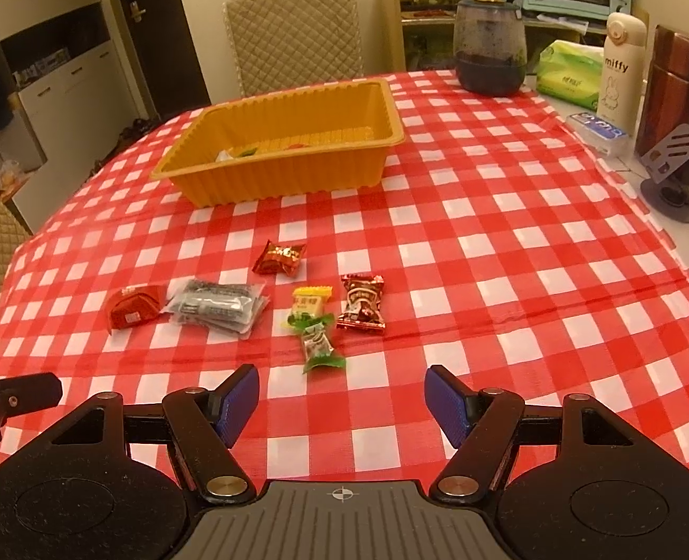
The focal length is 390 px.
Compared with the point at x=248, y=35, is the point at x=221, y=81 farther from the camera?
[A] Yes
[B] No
A
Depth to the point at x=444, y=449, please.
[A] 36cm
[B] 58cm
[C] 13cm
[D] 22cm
D
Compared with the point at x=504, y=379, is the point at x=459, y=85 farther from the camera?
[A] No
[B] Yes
B
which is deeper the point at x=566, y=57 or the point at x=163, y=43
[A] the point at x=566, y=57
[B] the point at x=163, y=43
B
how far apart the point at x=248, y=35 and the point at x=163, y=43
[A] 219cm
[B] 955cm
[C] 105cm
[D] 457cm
A
